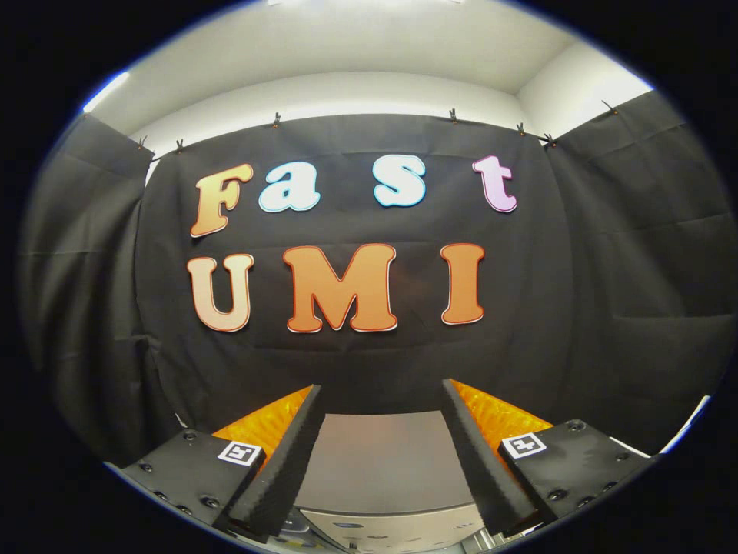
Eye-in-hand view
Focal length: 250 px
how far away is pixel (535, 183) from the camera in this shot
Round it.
About 32 inches

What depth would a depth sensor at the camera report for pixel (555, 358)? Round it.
About 31 inches

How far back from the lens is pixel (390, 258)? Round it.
About 32 inches

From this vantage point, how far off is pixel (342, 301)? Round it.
About 32 inches

